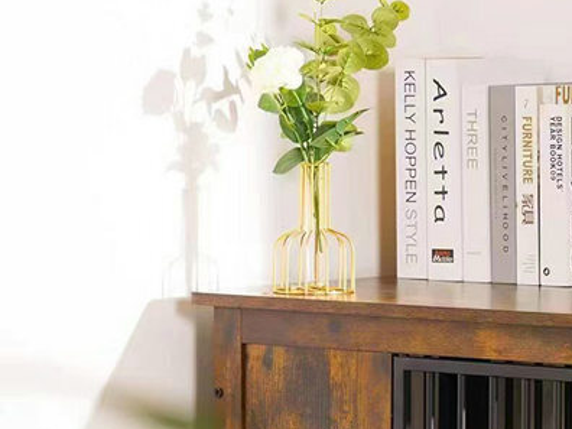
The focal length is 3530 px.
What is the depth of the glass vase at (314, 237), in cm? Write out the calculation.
Edge pixels: (314, 165), (314, 297)
Real span ~ 19.9 cm
Span in the image = 297 - 165 = 132 px
Distance = focal length * real span / span in the image = 3530 * 19.9 / 132 = 532.2 cm
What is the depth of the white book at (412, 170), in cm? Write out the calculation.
Edge pixels: (409, 60), (412, 279)
Real span ~ 34.7 cm
Span in the image = sqrt((412 - 409)**2 + (279 - 60)**2) = 219 px
Distance = focal length * real span / span in the image = 3530 * 34.7 / 219 = 559.3 cm
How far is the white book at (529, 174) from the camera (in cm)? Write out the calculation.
Edge pixels: (528, 86), (527, 285)
Real span ~ 30.7 cm
Span in the image = sqrt((528 - 527)**2 + (285 - 86)**2) = 199 px
Distance = focal length * real span / span in the image = 3530 * 30.7 / 199 = 544.6 cm
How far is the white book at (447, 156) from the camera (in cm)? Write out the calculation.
Edge pixels: (444, 59), (444, 280)
Real span ~ 34.5 cm
Span in the image = 280 - 59 = 221 px
Distance = focal length * real span / span in the image = 3530 * 34.5 / 221 = 551.1 cm
